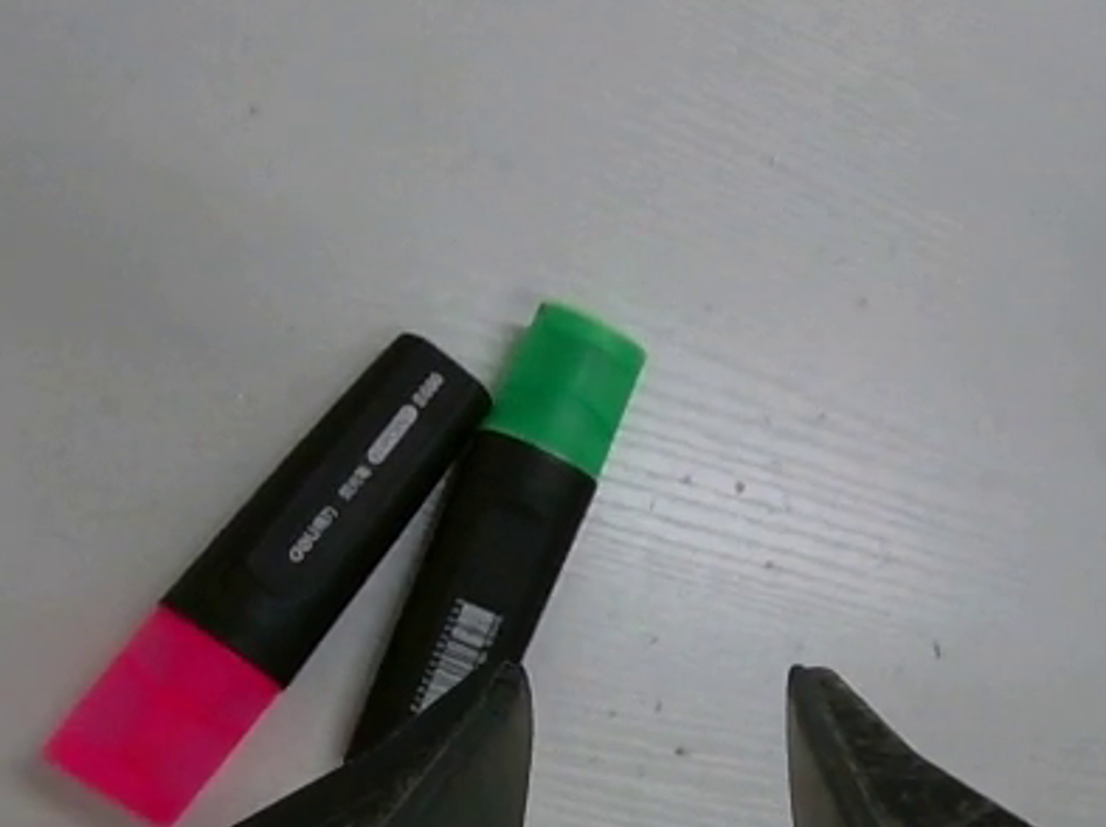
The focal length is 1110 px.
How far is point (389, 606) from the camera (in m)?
0.22
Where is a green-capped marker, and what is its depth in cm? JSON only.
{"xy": [533, 465], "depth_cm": 22.5}
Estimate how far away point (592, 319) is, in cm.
23.4
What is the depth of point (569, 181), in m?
0.25
